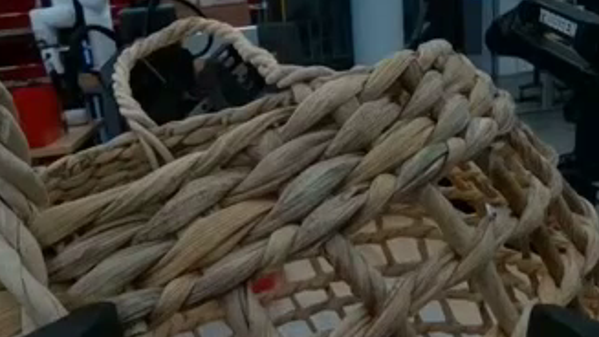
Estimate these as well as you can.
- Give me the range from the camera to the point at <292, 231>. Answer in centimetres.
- 11.2 centimetres, roughly.
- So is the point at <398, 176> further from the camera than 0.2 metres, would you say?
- no
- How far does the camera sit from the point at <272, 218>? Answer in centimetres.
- 11.3 centimetres or so.
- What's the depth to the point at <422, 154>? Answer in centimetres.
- Looks like 12.7 centimetres.
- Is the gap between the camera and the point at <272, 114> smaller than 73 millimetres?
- no
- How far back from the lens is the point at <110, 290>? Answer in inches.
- The depth is 4.1 inches.
